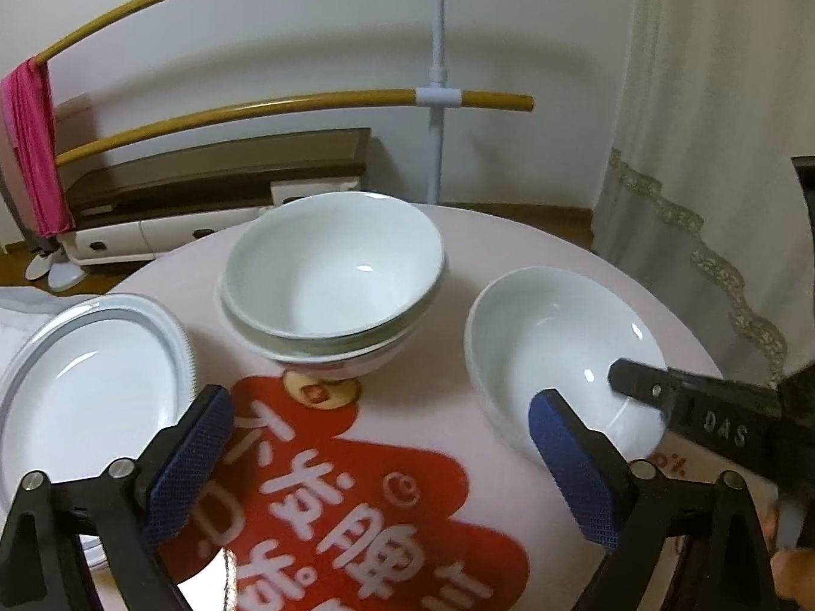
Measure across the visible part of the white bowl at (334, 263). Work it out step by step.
Actual size ≈ 12.7 cm
Edge pixels: (222, 283), (443, 246)
Size in the image = √((443 - 222)² + (283 - 246)²) = 224 px
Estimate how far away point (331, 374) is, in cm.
18.7
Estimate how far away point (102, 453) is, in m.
0.171
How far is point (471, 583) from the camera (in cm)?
13.7
